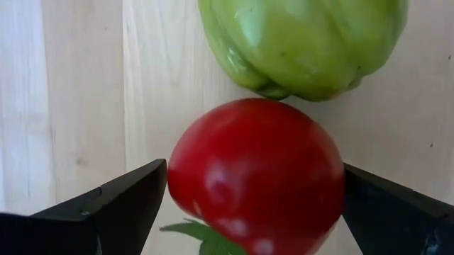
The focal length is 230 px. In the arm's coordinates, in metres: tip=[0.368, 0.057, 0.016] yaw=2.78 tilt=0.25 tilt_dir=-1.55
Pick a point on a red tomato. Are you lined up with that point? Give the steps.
Red tomato: at (256, 176)
Spot straight below the gripper: (250, 169)
Offset right in the image ≈ 0.002 m
Offset up in the image ≈ 0.008 m, ignoring height (the point only appears below the landing spot because of the viewpoint)
Image right, in the arm's axes = (cos(yaw), sin(yaw)) = (cos(2.78), sin(2.78)) = (-0.935, 0.354)
Image up, in the arm's axes = (-sin(yaw), cos(yaw)) = (-0.354, -0.935)
Move = offset right * image right + offset up * image up = 0.002 * (-0.935, 0.354) + 0.008 * (-0.354, -0.935) = (-0.005, -0.007) m
Target = tip + move = (0.368, 0.057) + (-0.005, -0.007) = (0.363, 0.050) m
Length of the move = sqrt((-0.005)^2 + (-0.007)^2) = 0.009 m
Lined up (within 0.02 m)? 0.009 < 0.02, so yes
